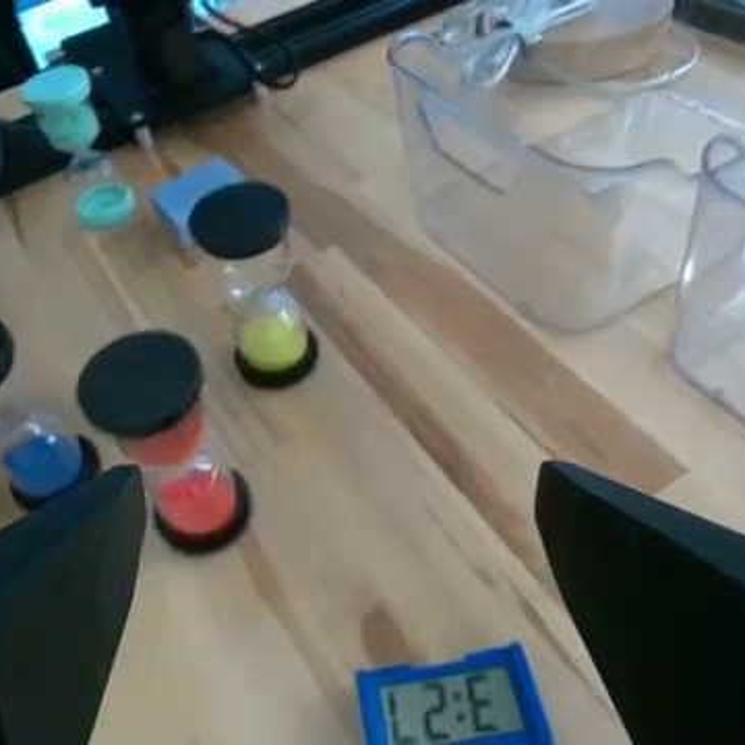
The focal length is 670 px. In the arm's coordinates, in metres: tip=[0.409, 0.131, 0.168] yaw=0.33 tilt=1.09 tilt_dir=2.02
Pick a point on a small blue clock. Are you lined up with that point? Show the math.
Small blue clock: pixel (448, 700)
Where the gripper would land if it went straight down: (435, 740)
Error right in the image ≈ 0.007 m
Error up in the image ≈ 0.010 m
Image right, in the arm's axes = (cos(yaw), sin(yaw)) = (cos(0.33), sin(0.33)) = (0.946, 0.324)
Image up, in the arm's axes = (-sin(yaw), cos(yaw)) = (-0.324, 0.946)
Move = error right × image right + error up × image up = 0.007 × (0.946, 0.324) + 0.010 × (-0.324, 0.946) = (0.003, 0.012) m
New position = tip + move = (0.409, 0.131) + (0.003, 0.012) = (0.412, 0.143) m
Distance to move = √(0.003² + 0.012²) = 0.012 m
Lined up (within 0.02 m)? 0.012 < 0.02, so yes
